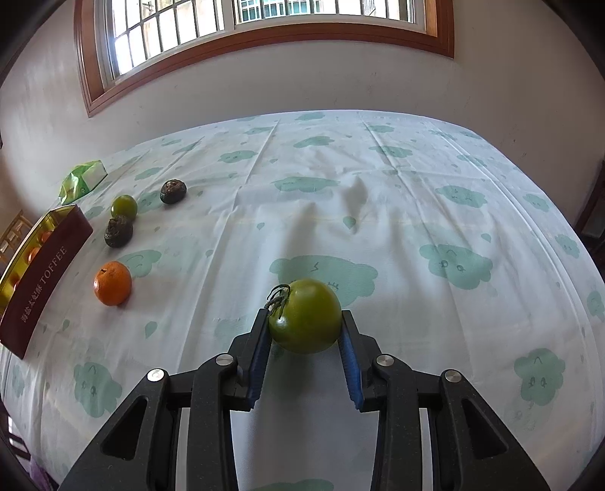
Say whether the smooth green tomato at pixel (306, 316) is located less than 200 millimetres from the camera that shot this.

yes

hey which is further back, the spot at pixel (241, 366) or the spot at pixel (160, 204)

spot at pixel (160, 204)

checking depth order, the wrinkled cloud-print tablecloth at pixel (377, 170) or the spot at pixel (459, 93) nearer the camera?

wrinkled cloud-print tablecloth at pixel (377, 170)

